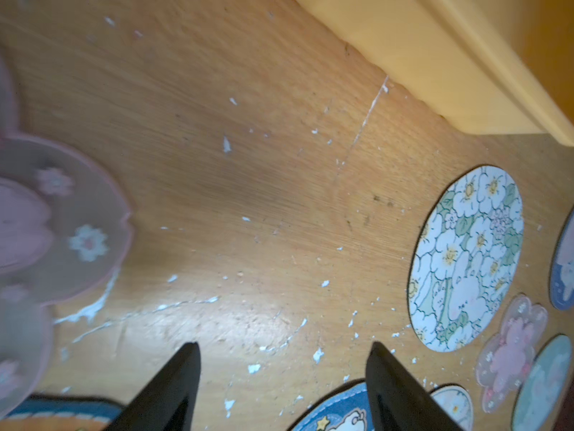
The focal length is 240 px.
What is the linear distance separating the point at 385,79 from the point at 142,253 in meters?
0.177

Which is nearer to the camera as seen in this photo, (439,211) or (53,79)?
(53,79)

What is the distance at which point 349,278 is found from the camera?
0.182 m

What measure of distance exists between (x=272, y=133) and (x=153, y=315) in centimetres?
11.2

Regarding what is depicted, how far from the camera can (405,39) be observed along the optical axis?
11.9 cm

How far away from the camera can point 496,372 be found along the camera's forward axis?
1.095 feet

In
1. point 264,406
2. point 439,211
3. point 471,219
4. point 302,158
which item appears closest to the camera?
point 302,158

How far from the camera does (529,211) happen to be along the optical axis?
0.295m

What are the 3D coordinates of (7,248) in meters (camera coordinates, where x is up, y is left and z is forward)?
(-0.013, 0.114, 0.091)

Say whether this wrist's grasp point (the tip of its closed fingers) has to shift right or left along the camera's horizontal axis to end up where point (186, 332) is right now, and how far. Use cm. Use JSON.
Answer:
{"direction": "left", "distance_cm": 5.1}

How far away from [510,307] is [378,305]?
23.4 cm

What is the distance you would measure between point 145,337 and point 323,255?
0.114m

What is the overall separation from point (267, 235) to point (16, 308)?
11.7cm

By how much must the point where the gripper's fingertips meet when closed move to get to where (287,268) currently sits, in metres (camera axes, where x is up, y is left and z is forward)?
(0.018, -0.006, 0.060)

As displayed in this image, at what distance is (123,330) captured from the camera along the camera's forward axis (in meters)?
0.117

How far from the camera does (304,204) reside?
0.153 meters

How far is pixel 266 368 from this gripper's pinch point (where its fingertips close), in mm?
81

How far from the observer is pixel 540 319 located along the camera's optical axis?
0.366 meters

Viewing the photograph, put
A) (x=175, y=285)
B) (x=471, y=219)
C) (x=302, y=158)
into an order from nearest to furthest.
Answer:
(x=175, y=285)
(x=302, y=158)
(x=471, y=219)

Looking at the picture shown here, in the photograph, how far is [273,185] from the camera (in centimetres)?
14.1

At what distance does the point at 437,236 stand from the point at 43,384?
0.277 meters

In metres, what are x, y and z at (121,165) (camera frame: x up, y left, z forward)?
(0.021, 0.075, 0.105)

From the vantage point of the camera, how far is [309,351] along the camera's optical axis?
176 mm

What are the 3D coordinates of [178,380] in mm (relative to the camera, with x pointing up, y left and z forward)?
(-48, 34, 74)

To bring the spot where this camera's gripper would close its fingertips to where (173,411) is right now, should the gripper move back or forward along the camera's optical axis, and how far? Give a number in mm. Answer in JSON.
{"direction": "back", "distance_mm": 23}

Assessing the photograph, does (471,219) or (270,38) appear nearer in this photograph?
(270,38)

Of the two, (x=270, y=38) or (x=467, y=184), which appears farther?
(x=467, y=184)
